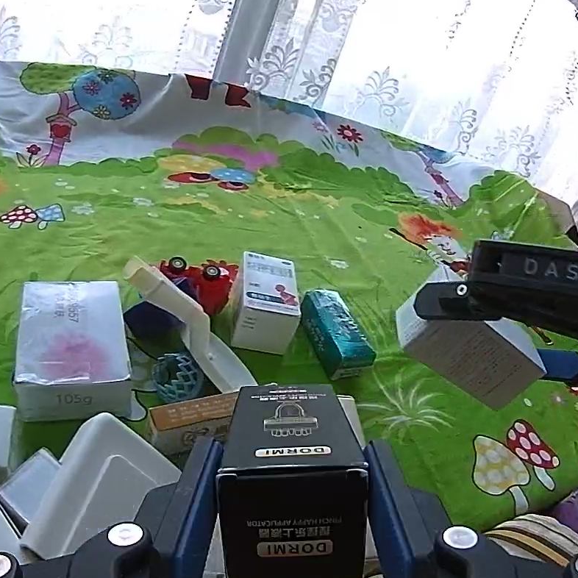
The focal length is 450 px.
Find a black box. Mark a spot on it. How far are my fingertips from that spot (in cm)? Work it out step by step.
Where the fingertips would meet: at (289, 448), depth: about 13.1 cm
Black box: at (291, 481), depth: about 9.7 cm
Ahead = object depth - fingertip depth = 9.7 - 13.1 = -3.4 cm
Right of the fingertips: about 0.1 cm
Down from the fingertips: about -0.1 cm
Distance = sqrt(ahead^2 + right^2 + down^2) = sqrt((-3.4)^2 + 0.1^2 + (-0.1)^2) = 3.4 cm
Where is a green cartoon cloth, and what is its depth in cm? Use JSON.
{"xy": [67, 168], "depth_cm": 43.8}
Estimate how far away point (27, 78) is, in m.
0.46
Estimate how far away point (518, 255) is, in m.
0.15
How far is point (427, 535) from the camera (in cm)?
7.5
